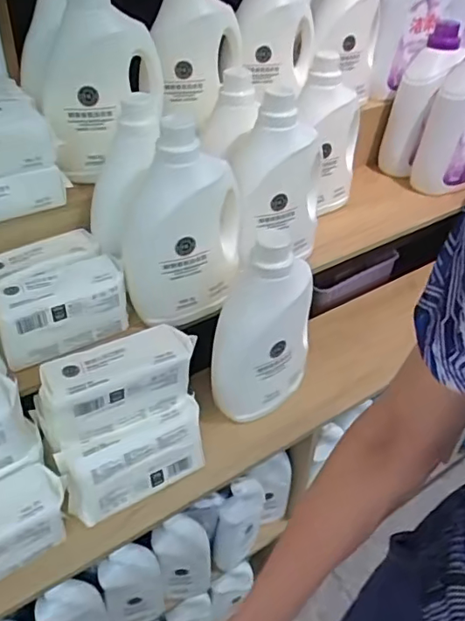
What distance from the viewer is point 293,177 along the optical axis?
0.866 m

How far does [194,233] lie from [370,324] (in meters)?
0.501

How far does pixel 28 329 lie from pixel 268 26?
2.477 feet

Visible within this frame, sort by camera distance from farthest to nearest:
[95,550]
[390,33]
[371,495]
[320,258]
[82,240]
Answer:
[390,33], [320,258], [82,240], [95,550], [371,495]

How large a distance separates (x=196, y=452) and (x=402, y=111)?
951 millimetres

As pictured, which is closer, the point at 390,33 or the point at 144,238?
the point at 144,238

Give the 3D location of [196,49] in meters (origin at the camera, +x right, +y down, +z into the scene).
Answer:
(-0.065, -0.469, 0.931)

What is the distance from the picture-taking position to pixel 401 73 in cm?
129.0

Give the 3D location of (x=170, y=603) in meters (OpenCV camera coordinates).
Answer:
(-0.107, 0.498, 0.949)

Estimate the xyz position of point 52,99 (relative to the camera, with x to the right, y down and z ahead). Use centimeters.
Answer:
(-32.3, -37.9, 92.9)

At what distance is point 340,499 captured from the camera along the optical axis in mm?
463

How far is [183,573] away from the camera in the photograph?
35.52 inches

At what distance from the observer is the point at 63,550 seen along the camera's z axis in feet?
2.325

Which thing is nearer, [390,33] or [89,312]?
[89,312]

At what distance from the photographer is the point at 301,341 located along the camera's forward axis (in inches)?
33.23

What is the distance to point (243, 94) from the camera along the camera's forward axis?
0.894m

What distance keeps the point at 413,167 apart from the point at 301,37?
1.330ft

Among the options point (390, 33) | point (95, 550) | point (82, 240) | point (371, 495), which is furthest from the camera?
point (390, 33)

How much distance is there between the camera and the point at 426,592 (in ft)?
1.715

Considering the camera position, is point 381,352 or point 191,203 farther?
point 381,352

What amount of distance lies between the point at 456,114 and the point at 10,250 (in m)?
0.977

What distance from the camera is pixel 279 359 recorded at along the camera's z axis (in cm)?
81.6

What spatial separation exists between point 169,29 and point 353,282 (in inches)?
26.87
